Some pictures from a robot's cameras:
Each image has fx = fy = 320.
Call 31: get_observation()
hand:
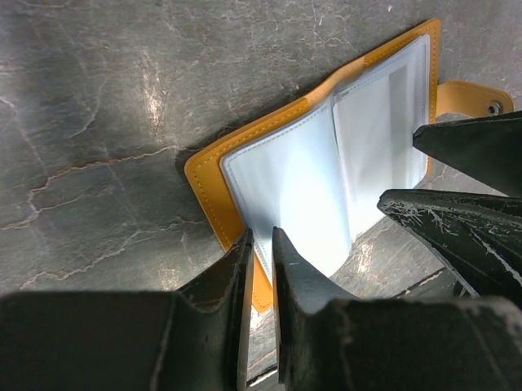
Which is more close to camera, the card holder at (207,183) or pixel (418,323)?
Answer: pixel (418,323)
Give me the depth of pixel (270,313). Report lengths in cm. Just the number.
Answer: 19.0
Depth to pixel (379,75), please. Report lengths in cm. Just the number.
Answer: 15.3
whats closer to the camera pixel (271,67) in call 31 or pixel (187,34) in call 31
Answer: pixel (187,34) in call 31
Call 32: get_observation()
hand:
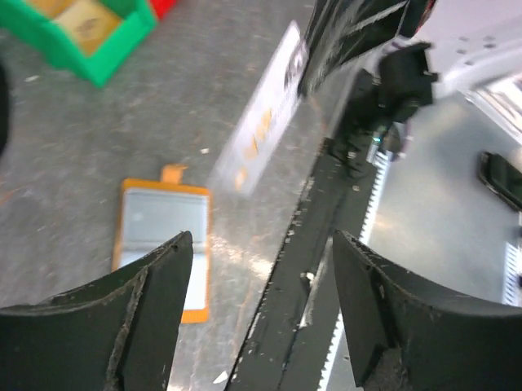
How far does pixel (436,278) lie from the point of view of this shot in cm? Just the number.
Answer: 54.1
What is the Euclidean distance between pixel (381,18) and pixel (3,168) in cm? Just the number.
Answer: 36.6
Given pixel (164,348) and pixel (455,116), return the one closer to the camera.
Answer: pixel (164,348)
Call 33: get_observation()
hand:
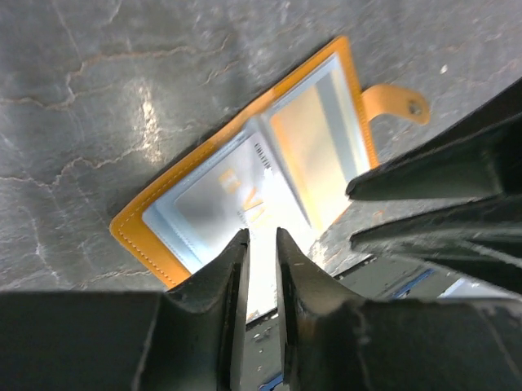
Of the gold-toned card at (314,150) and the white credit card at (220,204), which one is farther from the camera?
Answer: gold-toned card
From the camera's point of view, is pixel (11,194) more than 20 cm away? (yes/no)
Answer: No.
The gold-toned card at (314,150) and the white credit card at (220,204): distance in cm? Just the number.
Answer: 6.4
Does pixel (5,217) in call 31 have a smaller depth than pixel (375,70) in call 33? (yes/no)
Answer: Yes.
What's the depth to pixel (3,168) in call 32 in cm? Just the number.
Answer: 31.8
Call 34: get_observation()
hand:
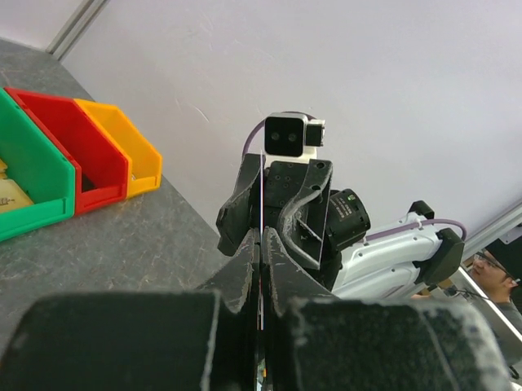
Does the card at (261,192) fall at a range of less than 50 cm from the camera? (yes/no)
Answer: Yes.
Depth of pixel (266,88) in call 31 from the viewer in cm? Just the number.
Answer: 13.0
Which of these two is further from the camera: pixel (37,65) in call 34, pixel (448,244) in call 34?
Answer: pixel (37,65) in call 34
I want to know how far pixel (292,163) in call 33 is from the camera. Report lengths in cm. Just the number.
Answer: 17.6
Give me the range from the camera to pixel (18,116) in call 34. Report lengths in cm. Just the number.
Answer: 39.8
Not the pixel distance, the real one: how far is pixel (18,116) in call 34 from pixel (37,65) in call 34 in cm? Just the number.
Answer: 36.3
